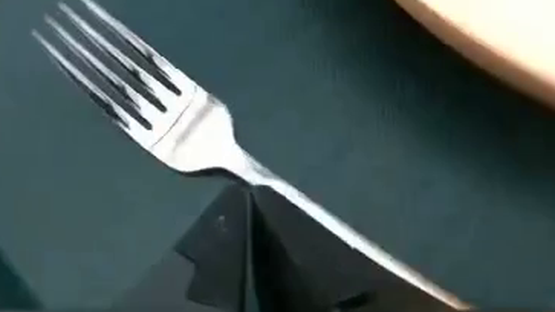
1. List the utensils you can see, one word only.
Fork
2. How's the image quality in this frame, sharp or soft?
It's a bit soft and blurry, though the main shapes are still clear.
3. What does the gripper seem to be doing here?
It looks to be picking up or placing a fork on a dark surface.
4. please estimate depth for the spot at pixel column 413, row 205
Answer in a sentence.
From the viewpoint of this photo, the spot at pixel column 413, row 205 is 0.144 m away.
